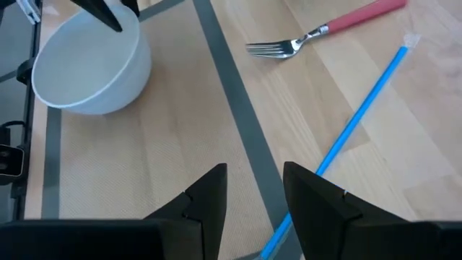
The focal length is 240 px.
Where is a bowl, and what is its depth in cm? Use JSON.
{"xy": [91, 61], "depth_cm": 34.3}
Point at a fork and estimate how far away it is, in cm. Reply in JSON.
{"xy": [325, 29], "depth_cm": 27.5}
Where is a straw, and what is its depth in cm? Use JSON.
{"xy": [352, 126], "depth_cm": 23.5}
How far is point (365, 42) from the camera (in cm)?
26.7
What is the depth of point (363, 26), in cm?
27.5
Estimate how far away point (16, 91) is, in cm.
40.1
